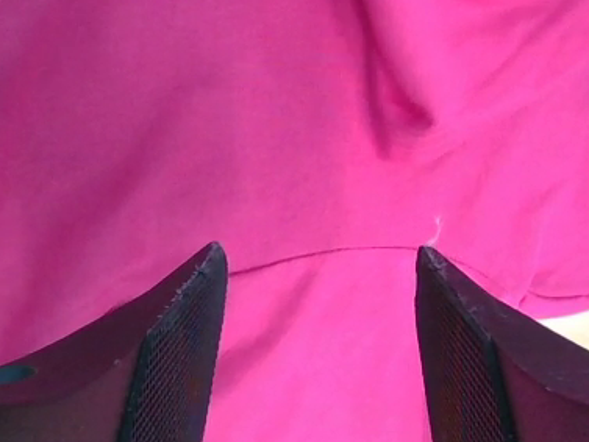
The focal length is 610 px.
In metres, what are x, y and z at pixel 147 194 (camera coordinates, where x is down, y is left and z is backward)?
(-0.008, 0.045, -0.188)

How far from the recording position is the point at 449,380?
111 millimetres

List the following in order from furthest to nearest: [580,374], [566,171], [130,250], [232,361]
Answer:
[566,171] > [232,361] > [130,250] > [580,374]

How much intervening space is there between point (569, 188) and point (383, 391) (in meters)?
0.125

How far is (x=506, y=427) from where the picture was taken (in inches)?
3.03

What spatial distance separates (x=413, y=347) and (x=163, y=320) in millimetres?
175

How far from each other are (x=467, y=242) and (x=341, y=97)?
0.288 ft

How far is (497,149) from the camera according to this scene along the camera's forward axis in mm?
248

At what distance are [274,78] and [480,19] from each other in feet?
0.273

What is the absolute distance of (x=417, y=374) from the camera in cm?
26.2

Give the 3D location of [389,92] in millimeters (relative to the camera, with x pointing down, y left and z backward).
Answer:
(-47, -35, -218)

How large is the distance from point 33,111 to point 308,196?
0.092 metres

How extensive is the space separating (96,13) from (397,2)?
9.7 centimetres

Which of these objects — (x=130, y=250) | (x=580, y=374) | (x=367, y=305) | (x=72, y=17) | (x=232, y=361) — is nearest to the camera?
(x=580, y=374)

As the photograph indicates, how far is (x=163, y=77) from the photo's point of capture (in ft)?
0.595

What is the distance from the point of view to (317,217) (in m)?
0.218

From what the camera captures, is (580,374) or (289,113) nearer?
(580,374)

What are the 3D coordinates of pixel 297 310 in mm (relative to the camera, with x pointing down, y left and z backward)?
(32, -1, -223)

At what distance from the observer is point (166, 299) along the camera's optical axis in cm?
11.0

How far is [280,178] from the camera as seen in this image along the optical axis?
0.680 feet

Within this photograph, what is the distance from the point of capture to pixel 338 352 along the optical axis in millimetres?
237

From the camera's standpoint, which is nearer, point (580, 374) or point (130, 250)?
point (580, 374)

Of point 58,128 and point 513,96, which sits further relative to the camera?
point 513,96
